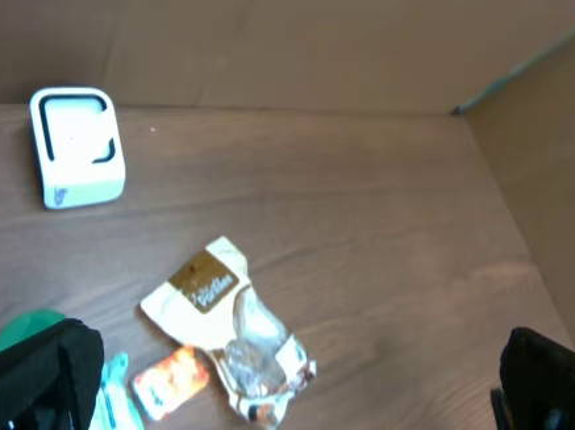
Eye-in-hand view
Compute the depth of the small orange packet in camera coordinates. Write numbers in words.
nineteen inches
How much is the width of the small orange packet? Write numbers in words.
two inches
